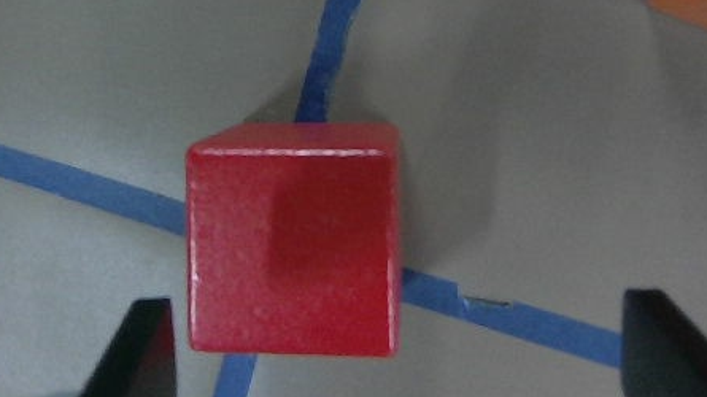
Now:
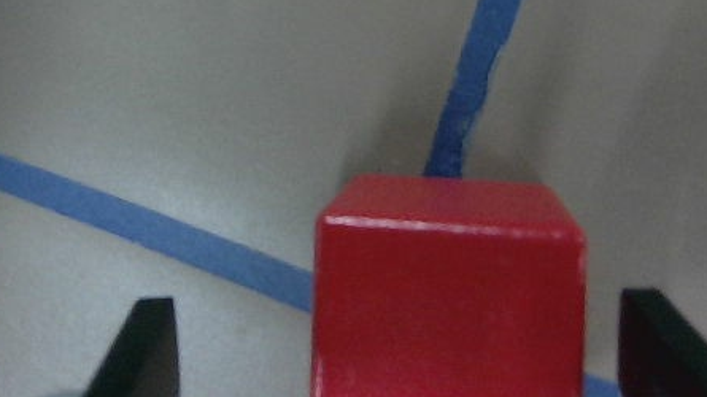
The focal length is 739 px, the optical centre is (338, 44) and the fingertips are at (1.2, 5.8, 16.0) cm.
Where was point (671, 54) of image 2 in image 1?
[488, 13]
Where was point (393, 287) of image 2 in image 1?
[248, 201]
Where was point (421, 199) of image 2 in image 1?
[273, 133]
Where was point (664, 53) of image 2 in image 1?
[483, 12]
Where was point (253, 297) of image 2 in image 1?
[157, 233]
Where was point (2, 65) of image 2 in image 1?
out of view
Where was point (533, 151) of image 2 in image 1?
[381, 99]
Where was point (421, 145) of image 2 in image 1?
[291, 97]
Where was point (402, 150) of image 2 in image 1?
[276, 102]
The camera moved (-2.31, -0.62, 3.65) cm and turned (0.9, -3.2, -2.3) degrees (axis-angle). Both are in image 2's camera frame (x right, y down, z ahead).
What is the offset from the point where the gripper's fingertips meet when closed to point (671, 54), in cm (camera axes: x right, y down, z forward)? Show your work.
Same point in image 1: (488, 13)
Lens distortion: small
Corrected for the turn = (488, 13) rotated by (-0.9, 3.2, 2.3) degrees = (532, 31)
Disparity in x = 532 − 671 = -139 px
Pixels from centre = 532 − 338 = 194 px
Depth = (focal length × move right − pixels from centre × move ahead) / disparity = (739 × (-2.31) − 194 × 3.65) / (-139) = (-1707.09 − 708.1) / (-139) = -2415.19 / (-139) = 17.4 cm
Right of the camera = (x − centre x) × depth / focal length = (671 − 338) × 17.4 / 739 = 7.8 cm
Down from the camera = (y − centre y) × depth / focal length = (54 − 44) × 17.4 / 739 = 0.2 cm
From the fingertips = (right, down, depth) − fingertips = (7.8, 0.2, 17.4) − (1.2, 5.8, 16.0) = (6.6, -5.6, 1.4) cm
Between the fingers? no
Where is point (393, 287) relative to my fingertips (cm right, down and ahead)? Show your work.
Same point in image 1: (248, 201)
Lens distortion: small
Corrected for the turn = (248, 201) rotated by (-0.9, 3.2, 2.3) degrees = (283, 209)
Disparity in x = 283 − 393 = -110 px
Pixels from centre = 283 − 338 = -55 px
Depth = (focal length × move right − pixels from centre × move ahead) / disparity = (739 × (-2.31) − (-55) × 3.65) / (-110) = (-1707.09 − (-200.75)) / (-110) = -1506.34 / (-110) = 13.7 cm
Right of the camera = (x − centre x) × depth / focal length = (393 − 338) × 13.7 / 739 = 1.0 cm
Down from the camera = (y − centre y) × depth / focal length = (287 − 44) × 13.7 / 739 = 4.5 cm
From the fingertips = (right, down, depth) − fingertips = (1.0, 4.5, 13.7) − (1.2, 5.8, 16.0) = (-0.2, -1.3, -2.3) cm
Between the fingers? maybe
